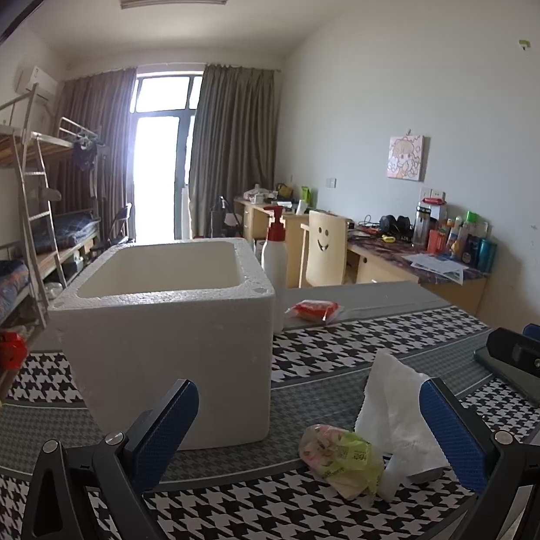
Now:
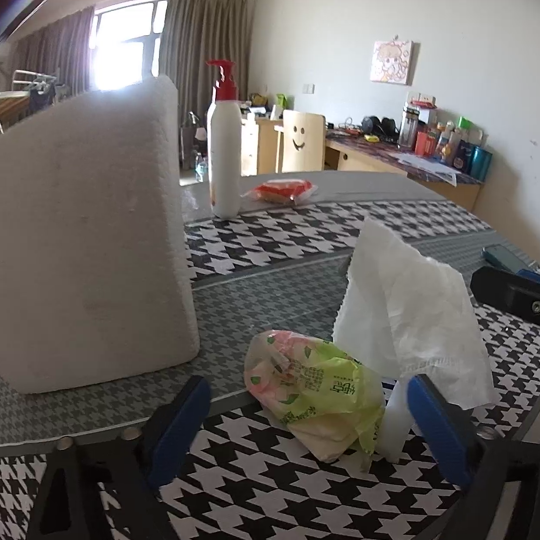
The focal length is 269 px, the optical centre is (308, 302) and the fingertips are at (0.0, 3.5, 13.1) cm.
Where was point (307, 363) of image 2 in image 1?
[339, 443]
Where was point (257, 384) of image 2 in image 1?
[307, 455]
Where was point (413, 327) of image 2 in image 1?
[403, 423]
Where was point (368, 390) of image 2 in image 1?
[374, 458]
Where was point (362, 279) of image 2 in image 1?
[373, 394]
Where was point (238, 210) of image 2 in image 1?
[282, 327]
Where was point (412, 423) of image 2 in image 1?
[401, 479]
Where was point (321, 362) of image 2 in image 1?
[347, 443]
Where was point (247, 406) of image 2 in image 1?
[300, 468]
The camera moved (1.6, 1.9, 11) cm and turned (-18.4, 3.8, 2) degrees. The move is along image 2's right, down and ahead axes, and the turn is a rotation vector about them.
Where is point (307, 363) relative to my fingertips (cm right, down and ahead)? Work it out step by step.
In image 1: (339, 443)
Lens distortion: too large to triangulate
Estimated depth ≈ 13.7 cm
Right of the camera = (x - centre x) · depth / focal length = (307 - 308) · 13.7 / 269 = -0.1 cm
Down from the camera = (y - centre y) · depth / focal length = (363 - 302) · 13.7 / 269 = 3.1 cm
From the fingertips = (right, down, depth) - fingertips = (-0.1, 3.1, 13.7) - (0.0, 3.5, 13.1) = (-0.1, -0.4, 0.6) cm
Would the fingertips close on that exact spot? maybe
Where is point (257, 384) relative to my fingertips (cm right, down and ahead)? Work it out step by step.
In image 1: (307, 455)
Lens distortion: too large to triangulate
Estimated depth ≈ 14.2 cm
Right of the camera ≈ -2.8 cm
Down from the camera ≈ 4.6 cm
From the fingertips = (right, down, depth) - fingertips = (-2.8, 4.6, 14.2) - (0.0, 3.5, 13.1) = (-2.8, 1.1, 1.1) cm
Would the fingertips close on that exact spot? maybe
